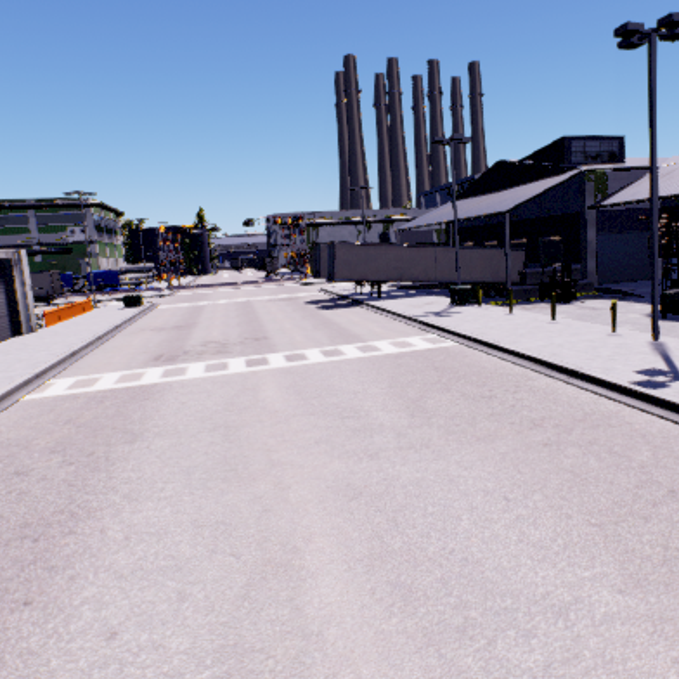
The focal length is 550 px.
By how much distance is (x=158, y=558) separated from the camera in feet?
26.0

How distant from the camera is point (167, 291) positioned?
238 feet

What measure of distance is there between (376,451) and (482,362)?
309 inches

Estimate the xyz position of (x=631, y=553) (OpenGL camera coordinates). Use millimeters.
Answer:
(3564, -2605, -6391)

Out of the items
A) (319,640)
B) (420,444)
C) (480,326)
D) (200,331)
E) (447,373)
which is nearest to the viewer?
(319,640)

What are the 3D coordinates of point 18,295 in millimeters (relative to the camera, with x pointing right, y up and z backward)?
(-17708, 2599, -34423)

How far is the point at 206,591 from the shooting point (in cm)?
698

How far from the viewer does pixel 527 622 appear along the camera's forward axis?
18.2ft

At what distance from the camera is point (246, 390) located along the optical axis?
55.6ft

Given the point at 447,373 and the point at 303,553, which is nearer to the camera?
the point at 303,553

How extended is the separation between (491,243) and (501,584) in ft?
149

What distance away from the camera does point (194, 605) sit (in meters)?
6.74

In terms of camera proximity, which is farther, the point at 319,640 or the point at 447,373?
the point at 447,373

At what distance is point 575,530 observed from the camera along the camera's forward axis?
7059 mm

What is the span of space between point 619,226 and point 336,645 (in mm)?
35971

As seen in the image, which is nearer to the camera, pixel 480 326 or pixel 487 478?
pixel 487 478

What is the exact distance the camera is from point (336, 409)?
1395cm

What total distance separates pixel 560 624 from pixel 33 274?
7261 cm

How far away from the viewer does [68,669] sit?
6.02m

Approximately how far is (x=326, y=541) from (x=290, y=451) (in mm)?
3780

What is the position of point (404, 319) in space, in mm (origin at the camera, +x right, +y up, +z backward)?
(3596, 1086, -29201)

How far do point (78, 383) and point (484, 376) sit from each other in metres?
13.7

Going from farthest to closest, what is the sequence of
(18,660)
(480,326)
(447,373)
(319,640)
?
(480,326) → (447,373) → (18,660) → (319,640)
